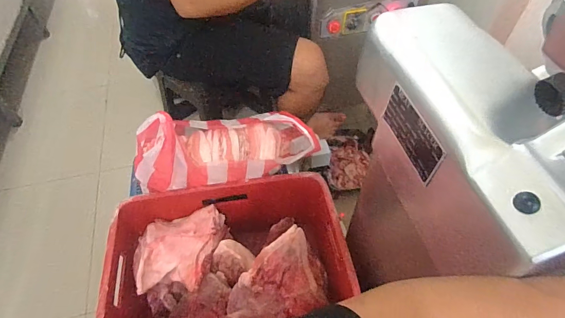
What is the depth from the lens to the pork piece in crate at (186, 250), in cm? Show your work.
Edge pixels: (139, 238), (224, 238)
Physical size across the view ≈ 20.7 cm
Size in the image = 224 - 139 = 85 px
Focal length ≈ 340 px
Distance from the camera = focal length * physical size / size in the image = 340 * 20.7 / 85 = 82.8 cm
